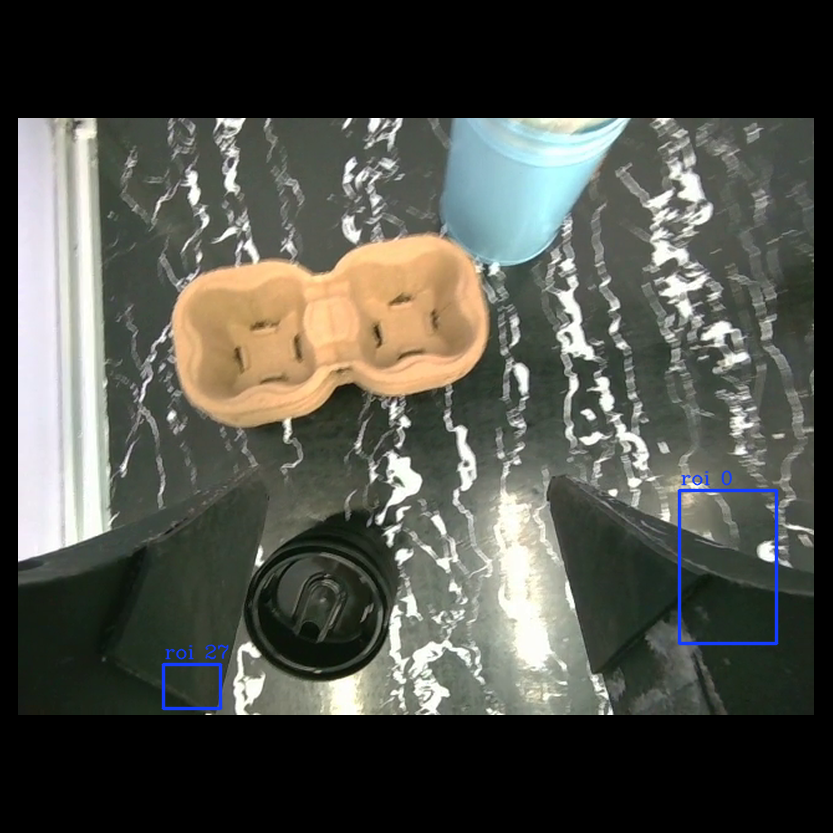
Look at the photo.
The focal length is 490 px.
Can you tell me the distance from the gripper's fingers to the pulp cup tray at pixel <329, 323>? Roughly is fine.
8 inches.
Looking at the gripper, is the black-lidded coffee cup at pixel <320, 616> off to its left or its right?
Left.
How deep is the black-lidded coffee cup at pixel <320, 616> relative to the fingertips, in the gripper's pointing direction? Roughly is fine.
1 inch.
